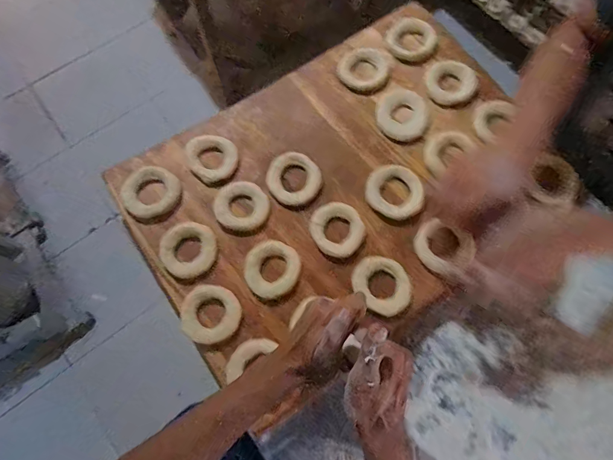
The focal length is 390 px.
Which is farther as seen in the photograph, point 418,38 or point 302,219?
point 418,38

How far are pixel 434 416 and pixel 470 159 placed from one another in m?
0.366

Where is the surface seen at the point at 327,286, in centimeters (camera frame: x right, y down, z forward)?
(2.8, 7.7, 53.9)

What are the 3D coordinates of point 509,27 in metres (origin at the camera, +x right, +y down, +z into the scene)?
(0.866, -0.865, 1.617)

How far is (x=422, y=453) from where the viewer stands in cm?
52.4

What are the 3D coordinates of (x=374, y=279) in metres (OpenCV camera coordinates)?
(0.093, 0.067, 0.532)

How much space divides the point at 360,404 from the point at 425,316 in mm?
219

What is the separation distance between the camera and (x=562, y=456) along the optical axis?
511 millimetres

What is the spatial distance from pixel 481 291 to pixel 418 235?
0.389ft

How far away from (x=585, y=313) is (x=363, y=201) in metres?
0.354

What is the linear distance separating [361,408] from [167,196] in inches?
15.38

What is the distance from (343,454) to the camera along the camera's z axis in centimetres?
52.0

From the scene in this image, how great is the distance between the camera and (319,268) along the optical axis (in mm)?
546

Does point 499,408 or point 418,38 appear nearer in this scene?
point 499,408

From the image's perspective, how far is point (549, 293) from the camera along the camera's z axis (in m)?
0.563

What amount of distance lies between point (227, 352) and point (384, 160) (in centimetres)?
35.8

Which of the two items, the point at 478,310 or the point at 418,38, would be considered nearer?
the point at 478,310

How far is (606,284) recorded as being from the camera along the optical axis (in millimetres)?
555

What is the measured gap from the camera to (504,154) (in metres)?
0.559

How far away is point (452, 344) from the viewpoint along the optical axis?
0.552m

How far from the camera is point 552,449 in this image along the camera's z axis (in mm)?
513
